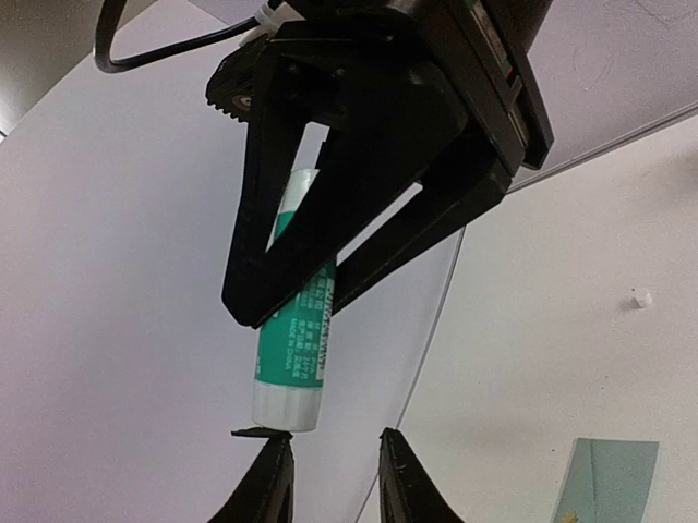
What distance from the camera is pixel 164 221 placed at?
1.894 feet

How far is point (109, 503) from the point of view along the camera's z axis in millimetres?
415

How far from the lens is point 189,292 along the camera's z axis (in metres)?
0.570

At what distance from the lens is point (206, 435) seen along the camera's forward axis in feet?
1.718

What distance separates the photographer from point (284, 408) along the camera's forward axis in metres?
0.089

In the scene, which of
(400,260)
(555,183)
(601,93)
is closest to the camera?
(400,260)

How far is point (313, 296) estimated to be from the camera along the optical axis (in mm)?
96

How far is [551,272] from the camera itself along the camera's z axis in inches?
21.92

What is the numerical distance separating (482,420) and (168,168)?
0.673 metres

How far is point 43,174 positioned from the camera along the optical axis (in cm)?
48.8

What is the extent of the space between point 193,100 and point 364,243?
2.254 feet

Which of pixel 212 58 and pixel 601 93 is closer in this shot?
pixel 601 93

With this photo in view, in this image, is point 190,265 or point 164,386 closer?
point 164,386

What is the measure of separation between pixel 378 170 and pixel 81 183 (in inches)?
25.24

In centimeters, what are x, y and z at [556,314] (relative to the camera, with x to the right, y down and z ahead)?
(33.7, 9.2, 50.3)

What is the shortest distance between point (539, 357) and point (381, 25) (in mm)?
553

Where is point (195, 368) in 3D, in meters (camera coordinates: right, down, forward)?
(-0.229, 0.182, 0.545)

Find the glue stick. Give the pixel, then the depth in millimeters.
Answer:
(289, 376), 90 millimeters
